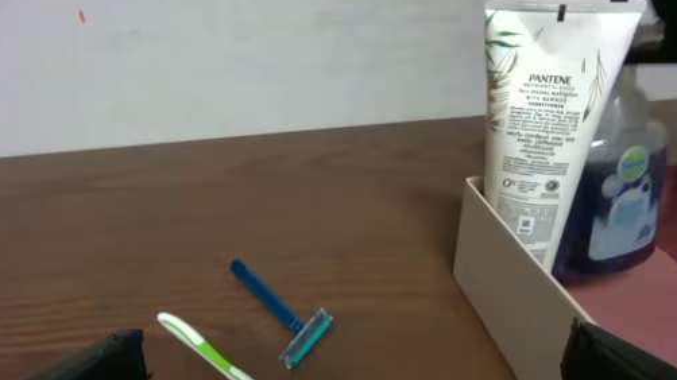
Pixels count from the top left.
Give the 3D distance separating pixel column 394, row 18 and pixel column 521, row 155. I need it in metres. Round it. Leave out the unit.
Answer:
0.36
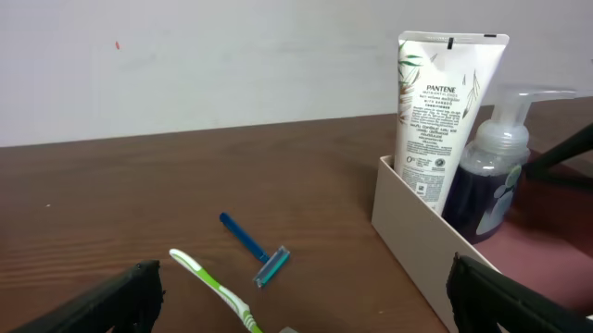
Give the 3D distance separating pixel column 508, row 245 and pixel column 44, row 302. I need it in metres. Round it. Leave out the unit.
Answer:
0.47
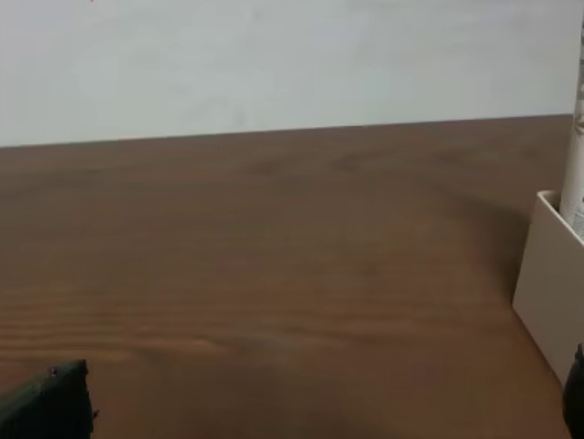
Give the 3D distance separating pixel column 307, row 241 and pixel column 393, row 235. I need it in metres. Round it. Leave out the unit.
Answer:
0.07
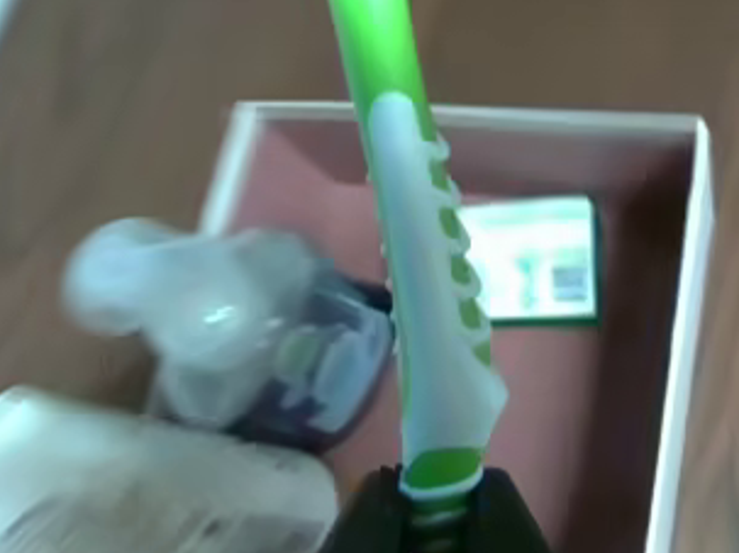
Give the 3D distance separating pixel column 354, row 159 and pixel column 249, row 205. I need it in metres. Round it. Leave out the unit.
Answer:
0.05
